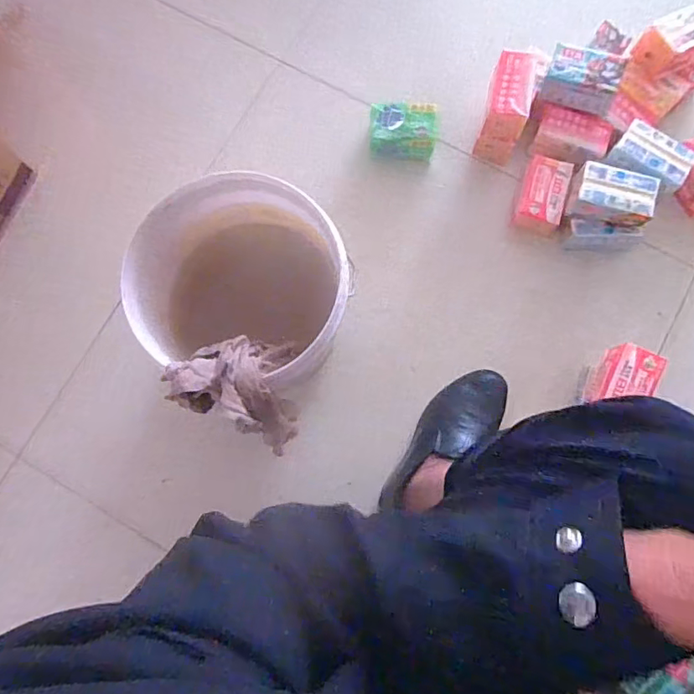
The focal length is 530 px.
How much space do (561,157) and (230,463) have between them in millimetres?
716

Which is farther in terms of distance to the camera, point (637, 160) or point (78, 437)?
point (78, 437)

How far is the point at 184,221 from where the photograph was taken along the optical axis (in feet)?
2.21

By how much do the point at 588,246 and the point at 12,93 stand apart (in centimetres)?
107.7

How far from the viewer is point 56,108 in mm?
982

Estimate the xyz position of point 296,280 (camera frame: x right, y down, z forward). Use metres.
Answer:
(-0.080, -0.105, 0.835)

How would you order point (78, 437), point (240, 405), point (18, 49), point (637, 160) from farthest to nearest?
point (18, 49) → point (78, 437) → point (637, 160) → point (240, 405)

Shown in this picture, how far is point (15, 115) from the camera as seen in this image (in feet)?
3.24

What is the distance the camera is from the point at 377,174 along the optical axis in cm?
89.1

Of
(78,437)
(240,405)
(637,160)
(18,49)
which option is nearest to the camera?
(240,405)

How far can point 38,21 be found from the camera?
93.9 cm

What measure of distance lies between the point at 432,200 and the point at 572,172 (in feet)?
0.74

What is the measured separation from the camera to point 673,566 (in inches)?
8.88

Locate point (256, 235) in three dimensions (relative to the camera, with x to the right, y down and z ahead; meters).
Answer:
(-0.131, -0.162, 0.761)

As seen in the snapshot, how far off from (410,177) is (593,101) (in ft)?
0.97

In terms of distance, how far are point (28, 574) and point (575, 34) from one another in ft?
4.59

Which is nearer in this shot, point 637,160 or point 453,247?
point 637,160

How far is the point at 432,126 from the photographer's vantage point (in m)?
0.83

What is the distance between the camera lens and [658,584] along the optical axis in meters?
0.23

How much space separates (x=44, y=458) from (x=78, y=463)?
50 mm

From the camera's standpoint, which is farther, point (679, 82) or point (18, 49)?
point (18, 49)

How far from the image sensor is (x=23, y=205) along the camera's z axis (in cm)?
88.5

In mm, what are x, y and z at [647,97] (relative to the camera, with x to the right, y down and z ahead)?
(489, -406, 854)
